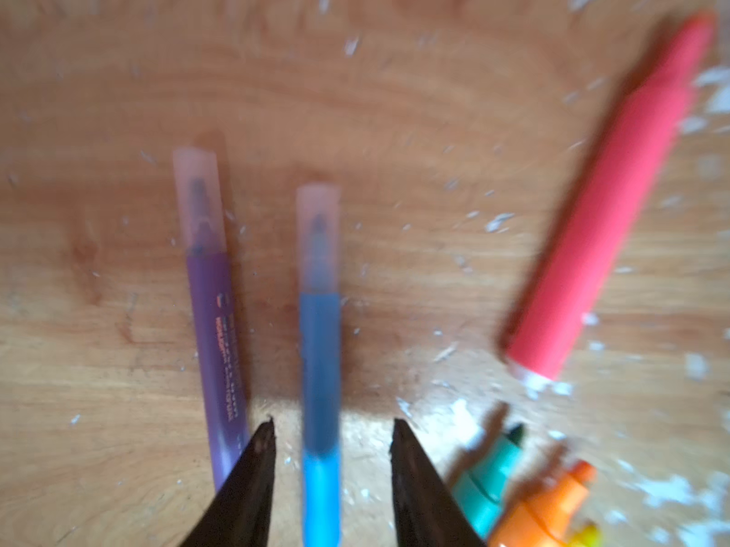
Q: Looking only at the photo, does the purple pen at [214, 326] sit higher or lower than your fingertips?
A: higher
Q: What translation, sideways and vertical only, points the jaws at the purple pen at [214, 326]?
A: 0.040 m to the left / 0.017 m up
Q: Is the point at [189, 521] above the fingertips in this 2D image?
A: no
